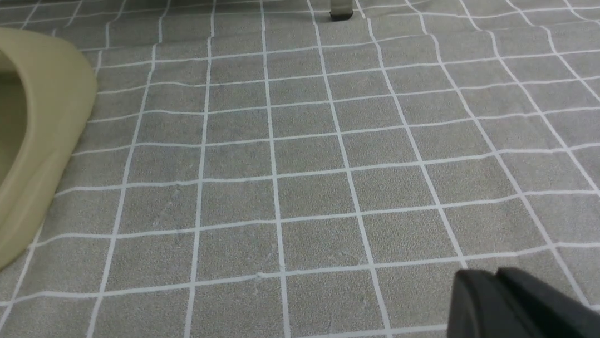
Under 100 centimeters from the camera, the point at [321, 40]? Yes
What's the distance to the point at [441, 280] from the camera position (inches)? ~10.5 inches
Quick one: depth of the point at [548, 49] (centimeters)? ~43.5 centimeters
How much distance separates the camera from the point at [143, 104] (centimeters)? ~39.7 centimeters
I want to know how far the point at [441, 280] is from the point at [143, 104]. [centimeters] ~26.1 centimeters
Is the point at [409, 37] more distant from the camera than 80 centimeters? No
